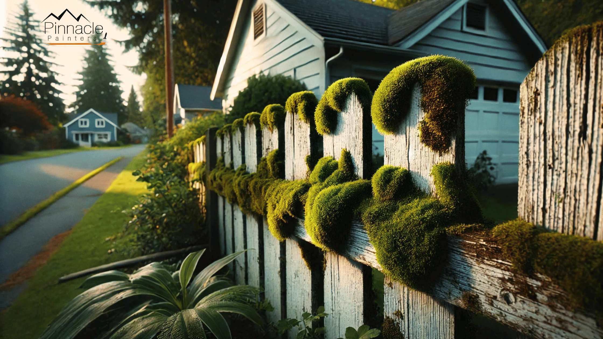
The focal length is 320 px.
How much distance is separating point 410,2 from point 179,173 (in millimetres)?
15630

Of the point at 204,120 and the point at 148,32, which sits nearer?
the point at 204,120

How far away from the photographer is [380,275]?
3340mm

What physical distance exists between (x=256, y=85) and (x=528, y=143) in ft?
19.0

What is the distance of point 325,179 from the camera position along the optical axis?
4.43 feet

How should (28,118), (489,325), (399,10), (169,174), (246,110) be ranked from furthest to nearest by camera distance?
(28,118)
(399,10)
(246,110)
(169,174)
(489,325)

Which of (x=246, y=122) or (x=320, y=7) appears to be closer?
(x=246, y=122)

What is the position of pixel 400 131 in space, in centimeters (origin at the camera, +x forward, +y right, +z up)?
(103, 32, 12)

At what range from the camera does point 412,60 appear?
1007 millimetres

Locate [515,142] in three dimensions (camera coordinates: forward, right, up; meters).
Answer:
(8.82, 5.97, 0.74)

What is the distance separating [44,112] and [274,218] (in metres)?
41.7

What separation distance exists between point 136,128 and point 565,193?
7151cm

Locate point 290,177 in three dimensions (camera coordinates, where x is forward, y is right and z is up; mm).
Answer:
(1700, -58, -41)

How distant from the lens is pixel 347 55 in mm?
5871

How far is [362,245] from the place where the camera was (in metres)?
1.16

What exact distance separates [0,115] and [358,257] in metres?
5.37

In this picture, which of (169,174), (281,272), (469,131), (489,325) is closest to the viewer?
(281,272)

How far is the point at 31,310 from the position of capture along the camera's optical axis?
276 cm

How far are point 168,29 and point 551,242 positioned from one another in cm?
1277

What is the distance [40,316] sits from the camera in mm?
2648

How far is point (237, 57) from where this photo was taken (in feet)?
34.8

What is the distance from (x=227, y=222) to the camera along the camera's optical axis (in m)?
2.95

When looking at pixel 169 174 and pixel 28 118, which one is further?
pixel 28 118
